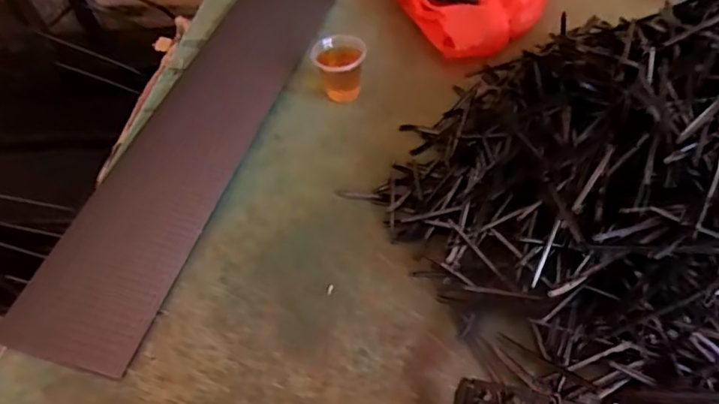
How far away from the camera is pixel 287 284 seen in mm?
544

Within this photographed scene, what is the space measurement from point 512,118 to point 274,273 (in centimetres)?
29.4

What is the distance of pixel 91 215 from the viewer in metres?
0.580

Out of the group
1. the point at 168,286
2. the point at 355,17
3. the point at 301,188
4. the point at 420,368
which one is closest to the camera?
the point at 420,368

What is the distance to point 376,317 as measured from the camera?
51.0cm

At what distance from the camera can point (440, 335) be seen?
0.493 metres

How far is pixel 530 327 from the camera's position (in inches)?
18.77

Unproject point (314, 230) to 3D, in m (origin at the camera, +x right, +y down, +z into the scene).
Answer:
(-0.047, 0.029, 0.583)

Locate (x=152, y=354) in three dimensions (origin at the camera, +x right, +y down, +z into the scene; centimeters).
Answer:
(-18.8, 13.8, 50.7)

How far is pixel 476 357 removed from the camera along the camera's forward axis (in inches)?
18.74

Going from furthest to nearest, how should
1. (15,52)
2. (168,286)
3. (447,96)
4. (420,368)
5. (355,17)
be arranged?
(15,52) → (355,17) → (447,96) → (168,286) → (420,368)

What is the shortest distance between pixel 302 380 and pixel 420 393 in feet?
0.335

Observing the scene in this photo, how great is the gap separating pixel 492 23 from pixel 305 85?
0.803 feet

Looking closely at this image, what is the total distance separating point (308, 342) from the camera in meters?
0.503

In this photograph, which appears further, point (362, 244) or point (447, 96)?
point (447, 96)

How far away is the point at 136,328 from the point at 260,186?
0.193m

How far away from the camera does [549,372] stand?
459 millimetres

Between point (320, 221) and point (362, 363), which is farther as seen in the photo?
point (320, 221)

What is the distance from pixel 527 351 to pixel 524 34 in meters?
0.435

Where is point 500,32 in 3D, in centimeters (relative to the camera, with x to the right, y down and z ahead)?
(17.3, -20.8, 68.5)

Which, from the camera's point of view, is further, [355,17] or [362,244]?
[355,17]

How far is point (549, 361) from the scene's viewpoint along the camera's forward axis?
1.518ft

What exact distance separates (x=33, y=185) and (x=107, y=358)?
2.568 ft
